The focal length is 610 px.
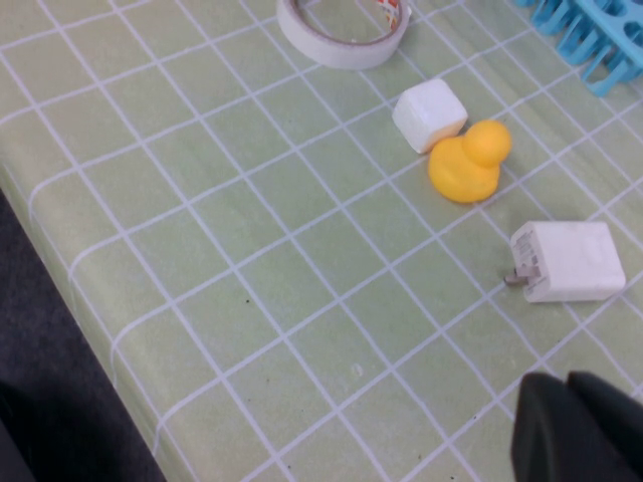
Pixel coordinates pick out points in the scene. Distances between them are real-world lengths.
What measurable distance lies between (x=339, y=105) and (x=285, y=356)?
18.5 cm

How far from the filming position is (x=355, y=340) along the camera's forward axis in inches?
13.75

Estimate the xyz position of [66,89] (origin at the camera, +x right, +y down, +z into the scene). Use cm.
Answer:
(-15.2, -9.8, 37.7)

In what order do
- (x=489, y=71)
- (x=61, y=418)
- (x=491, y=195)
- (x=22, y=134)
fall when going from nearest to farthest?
(x=22, y=134)
(x=491, y=195)
(x=489, y=71)
(x=61, y=418)

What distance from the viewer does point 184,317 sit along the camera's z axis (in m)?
0.33

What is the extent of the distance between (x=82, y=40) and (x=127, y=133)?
7.5 centimetres

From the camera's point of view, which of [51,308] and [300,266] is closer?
[300,266]

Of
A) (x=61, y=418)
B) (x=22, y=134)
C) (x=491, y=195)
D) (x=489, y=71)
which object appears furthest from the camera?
(x=61, y=418)

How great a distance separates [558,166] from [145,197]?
0.29 metres

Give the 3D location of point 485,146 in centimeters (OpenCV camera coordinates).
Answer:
(10.8, -6.4, 38.2)

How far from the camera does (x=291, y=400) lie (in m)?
0.33

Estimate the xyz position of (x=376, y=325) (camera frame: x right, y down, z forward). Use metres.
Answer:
(0.037, 0.046, 0.356)

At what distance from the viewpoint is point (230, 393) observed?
0.32 metres

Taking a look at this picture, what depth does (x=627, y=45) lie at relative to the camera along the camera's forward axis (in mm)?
447

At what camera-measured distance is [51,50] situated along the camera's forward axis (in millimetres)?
387

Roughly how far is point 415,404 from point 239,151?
0.617 feet

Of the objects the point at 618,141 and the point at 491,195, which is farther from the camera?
the point at 618,141

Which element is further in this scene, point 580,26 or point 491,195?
point 580,26

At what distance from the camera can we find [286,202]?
380 millimetres

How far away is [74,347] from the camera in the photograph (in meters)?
1.06

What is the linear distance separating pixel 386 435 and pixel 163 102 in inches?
9.61

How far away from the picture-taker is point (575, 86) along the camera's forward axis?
48.9cm

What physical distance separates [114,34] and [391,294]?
9.78 inches
